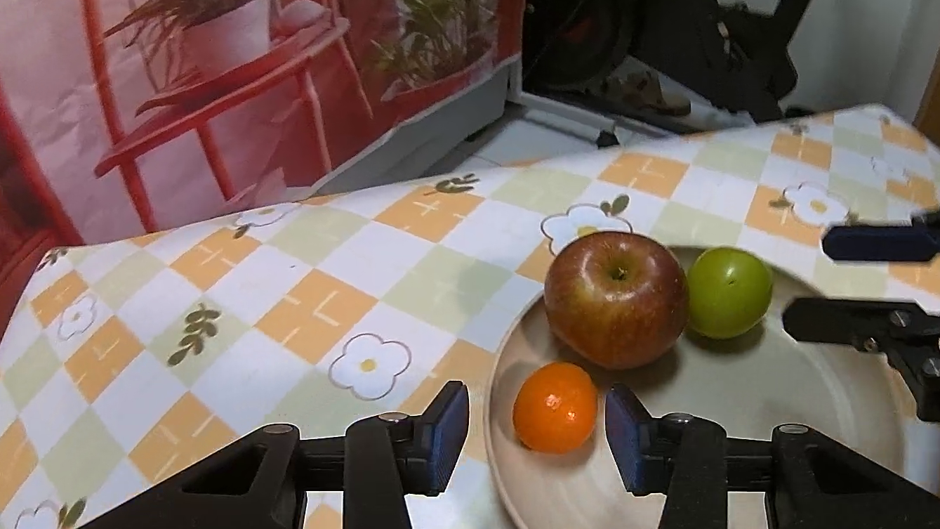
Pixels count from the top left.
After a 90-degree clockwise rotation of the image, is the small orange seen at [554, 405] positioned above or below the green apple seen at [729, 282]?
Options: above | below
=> above
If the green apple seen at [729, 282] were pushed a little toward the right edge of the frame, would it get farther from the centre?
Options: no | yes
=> yes
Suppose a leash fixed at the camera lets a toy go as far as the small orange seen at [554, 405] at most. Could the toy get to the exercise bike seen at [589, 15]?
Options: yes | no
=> no
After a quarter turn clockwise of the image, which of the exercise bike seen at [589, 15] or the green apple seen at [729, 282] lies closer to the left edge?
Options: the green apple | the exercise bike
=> the green apple
